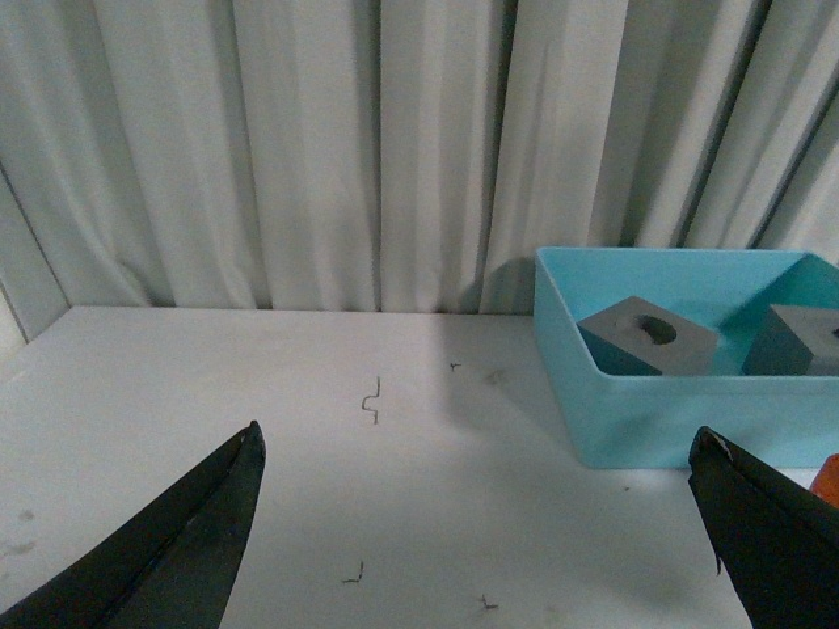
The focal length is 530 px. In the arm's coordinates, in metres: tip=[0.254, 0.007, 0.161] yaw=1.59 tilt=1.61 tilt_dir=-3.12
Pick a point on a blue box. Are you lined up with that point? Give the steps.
Blue box: pixel (629, 419)
Where the gripper would land if it went straight down: below the image
Gap right in the image ≈ 0.160 m
Gap up in the image ≈ 0.237 m
Image right, in the arm's axes = (cos(yaw), sin(yaw)) = (cos(1.59), sin(1.59)) = (-0.019, 1.000)
Image up, in the arm's axes = (-sin(yaw), cos(yaw)) = (-1.000, -0.019)
Move = gap right × image right + gap up × image up = 0.160 × (-0.019, 1.000) + 0.237 × (-1.000, -0.019) = (-0.240, 0.155) m
New position = tip + move = (0.254, 0.007) + (-0.240, 0.155) = (0.014, 0.162) m
Distance to move = √((-0.240)² + 0.155²) = 0.286 m
Lined up (within 0.02 m)? 0.286 ≥ 0.02, so no
